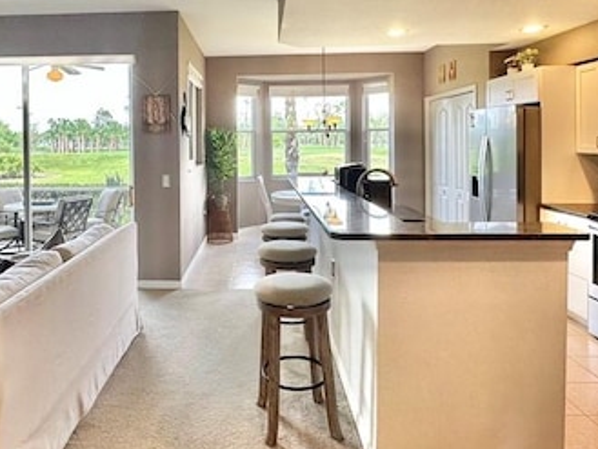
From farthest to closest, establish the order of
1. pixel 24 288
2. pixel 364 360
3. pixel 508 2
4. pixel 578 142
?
pixel 578 142 > pixel 508 2 > pixel 364 360 > pixel 24 288

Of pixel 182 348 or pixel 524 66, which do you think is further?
pixel 524 66

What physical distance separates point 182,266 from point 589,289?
3366mm

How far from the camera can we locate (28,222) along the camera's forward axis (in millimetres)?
5354

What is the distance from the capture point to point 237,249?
22.9 feet

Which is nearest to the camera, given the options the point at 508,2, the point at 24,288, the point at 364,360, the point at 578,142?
the point at 24,288

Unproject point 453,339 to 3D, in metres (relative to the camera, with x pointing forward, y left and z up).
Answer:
(2.42, -0.63, -0.46)

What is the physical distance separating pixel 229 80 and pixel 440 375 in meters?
6.05

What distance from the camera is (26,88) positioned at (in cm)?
499

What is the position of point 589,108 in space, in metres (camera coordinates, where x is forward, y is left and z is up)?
(4.44, -2.28, 0.96)

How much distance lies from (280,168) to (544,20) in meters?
4.99

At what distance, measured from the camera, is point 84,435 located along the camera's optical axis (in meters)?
2.60

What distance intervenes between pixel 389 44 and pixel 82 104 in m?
3.17

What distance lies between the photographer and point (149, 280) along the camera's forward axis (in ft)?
16.8

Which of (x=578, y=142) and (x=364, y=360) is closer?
(x=364, y=360)

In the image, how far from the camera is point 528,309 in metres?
2.43

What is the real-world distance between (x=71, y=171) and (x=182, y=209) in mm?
1329

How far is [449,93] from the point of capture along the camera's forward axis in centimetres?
664

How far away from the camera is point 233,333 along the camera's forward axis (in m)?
3.99

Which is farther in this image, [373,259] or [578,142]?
[578,142]

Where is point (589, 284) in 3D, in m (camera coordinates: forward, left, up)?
(4.19, -2.04, -0.38)

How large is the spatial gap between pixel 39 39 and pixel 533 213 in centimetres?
479

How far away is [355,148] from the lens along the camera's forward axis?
8.49 m
